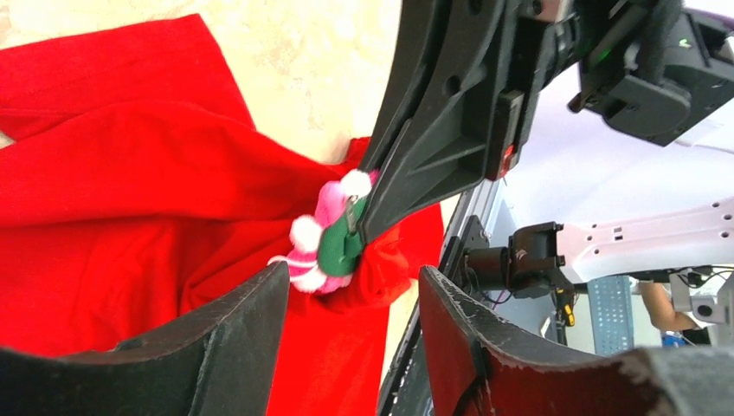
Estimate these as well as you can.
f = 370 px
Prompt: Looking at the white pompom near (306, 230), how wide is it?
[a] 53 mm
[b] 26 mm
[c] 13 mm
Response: [c] 13 mm

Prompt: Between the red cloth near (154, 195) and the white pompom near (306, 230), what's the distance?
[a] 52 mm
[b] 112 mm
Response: [b] 112 mm

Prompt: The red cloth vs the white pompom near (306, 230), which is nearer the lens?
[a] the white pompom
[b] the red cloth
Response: [a] the white pompom

